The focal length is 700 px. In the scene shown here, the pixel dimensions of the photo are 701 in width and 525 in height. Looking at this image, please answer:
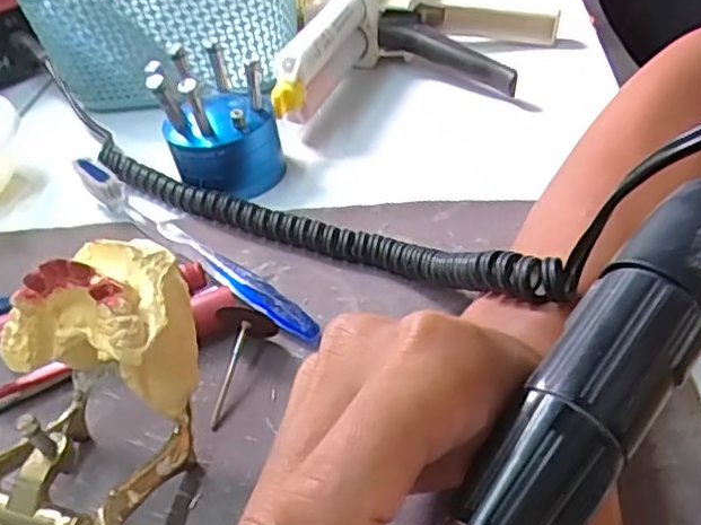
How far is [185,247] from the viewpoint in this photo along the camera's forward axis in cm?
33.5

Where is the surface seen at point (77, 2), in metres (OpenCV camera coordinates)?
(-0.159, -0.151, 0.426)

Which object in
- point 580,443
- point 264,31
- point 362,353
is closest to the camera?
point 580,443

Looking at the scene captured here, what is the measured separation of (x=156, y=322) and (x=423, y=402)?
111mm

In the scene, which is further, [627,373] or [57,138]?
[57,138]

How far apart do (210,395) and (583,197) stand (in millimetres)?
164

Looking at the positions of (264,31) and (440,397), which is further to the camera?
(264,31)

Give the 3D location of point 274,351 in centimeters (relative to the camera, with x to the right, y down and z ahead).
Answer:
(-3.1, 3.7, 29.0)

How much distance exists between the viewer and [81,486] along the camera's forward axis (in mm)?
253

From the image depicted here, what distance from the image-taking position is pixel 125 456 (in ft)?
0.855

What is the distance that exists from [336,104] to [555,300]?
308 mm

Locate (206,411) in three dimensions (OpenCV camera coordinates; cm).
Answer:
(-5.5, 5.8, 27.1)

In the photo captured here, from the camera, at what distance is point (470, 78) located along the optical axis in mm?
432

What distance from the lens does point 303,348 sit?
0.287 metres

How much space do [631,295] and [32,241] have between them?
0.321 meters

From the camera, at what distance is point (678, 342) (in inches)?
5.80

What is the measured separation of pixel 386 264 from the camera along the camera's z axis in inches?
12.24

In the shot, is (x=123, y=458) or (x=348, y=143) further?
(x=348, y=143)

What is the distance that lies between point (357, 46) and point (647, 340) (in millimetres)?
367

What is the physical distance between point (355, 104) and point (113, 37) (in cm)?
15.9

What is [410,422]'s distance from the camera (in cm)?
13.3

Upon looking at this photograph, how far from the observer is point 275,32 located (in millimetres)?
448

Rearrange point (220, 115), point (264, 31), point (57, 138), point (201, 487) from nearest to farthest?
point (201, 487), point (220, 115), point (264, 31), point (57, 138)
